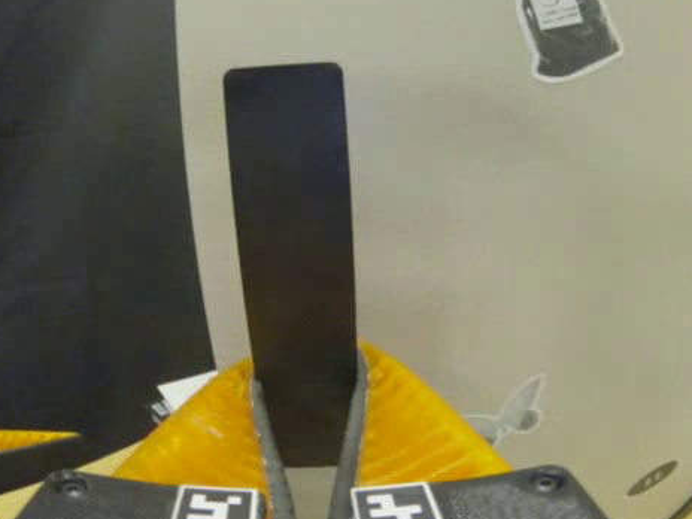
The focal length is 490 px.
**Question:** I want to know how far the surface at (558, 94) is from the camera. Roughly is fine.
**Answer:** 12 centimeters

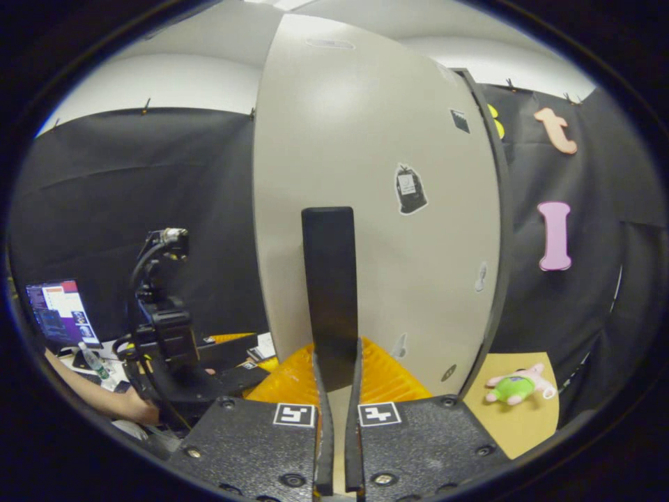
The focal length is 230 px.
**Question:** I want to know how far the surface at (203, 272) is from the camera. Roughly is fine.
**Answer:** 49 centimeters

